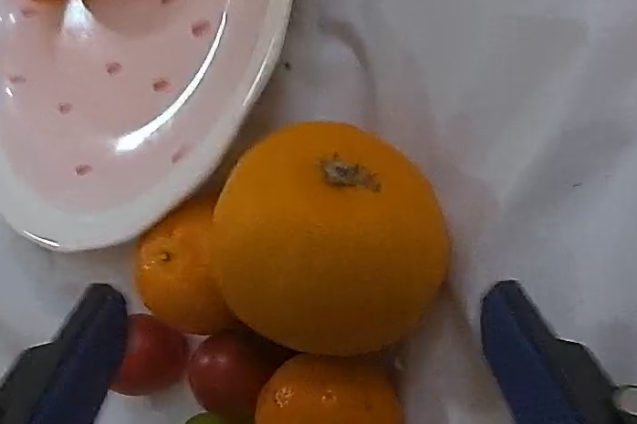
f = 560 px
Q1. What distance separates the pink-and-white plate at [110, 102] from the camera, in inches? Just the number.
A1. 8.9

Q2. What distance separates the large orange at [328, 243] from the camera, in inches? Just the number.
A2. 4.8

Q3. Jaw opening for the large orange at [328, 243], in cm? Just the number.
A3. 5.8

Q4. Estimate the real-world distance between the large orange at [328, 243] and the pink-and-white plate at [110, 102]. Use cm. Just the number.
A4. 14.2

